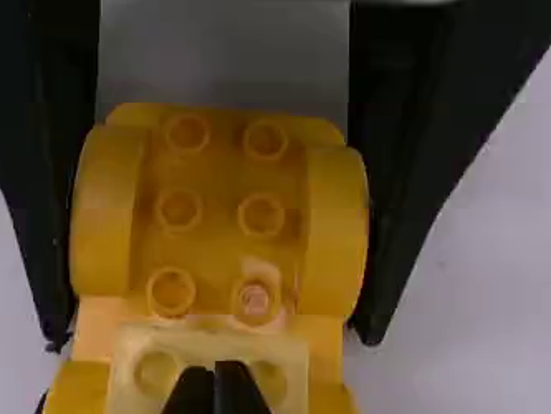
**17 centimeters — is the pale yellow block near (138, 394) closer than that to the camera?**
Yep

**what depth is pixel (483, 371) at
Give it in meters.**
0.15 meters

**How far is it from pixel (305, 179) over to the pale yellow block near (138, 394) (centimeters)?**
5 centimeters

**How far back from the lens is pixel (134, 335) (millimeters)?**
106 millimeters

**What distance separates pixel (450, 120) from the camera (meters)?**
0.10 meters

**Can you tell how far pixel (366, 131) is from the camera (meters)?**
0.13 meters

